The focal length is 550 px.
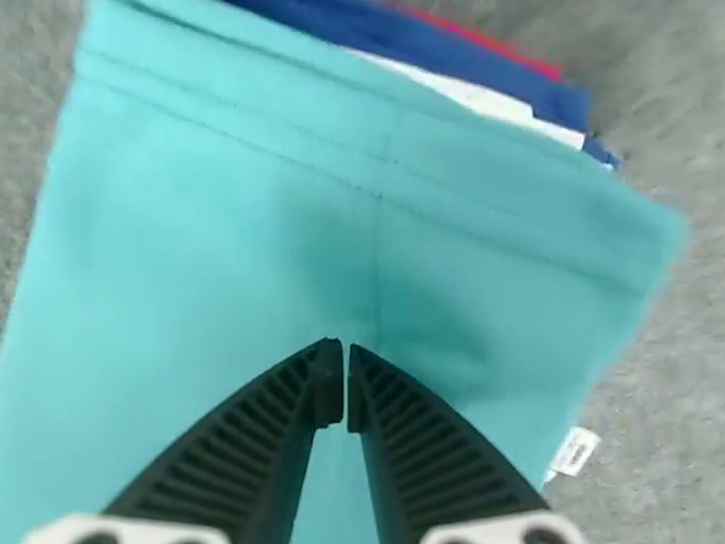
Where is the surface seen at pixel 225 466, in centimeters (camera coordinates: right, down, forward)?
(-2.2, 3.2, 9.1)

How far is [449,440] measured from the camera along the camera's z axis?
3.85 inches

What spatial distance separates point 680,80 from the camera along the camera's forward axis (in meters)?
0.218

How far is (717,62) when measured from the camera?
0.714 feet

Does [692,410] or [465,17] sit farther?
[692,410]

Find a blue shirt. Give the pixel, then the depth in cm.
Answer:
[382, 28], 18.0 cm

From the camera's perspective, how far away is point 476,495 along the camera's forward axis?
8.5cm

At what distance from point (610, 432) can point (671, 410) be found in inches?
1.20

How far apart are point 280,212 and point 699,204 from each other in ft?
0.600

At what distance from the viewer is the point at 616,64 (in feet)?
0.700

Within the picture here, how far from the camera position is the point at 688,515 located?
26.0 cm

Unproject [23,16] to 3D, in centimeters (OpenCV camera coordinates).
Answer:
(-11.3, -8.5, 18.6)

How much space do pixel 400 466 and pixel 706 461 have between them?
9.17 inches

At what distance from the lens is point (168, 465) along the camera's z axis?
0.090 metres

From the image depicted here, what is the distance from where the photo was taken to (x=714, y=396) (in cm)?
25.0

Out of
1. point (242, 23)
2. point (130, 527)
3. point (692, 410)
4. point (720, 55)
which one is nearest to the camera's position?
point (130, 527)

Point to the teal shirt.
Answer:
[212,230]

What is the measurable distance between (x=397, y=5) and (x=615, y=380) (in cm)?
18.2

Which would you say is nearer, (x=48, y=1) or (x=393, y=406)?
(x=393, y=406)
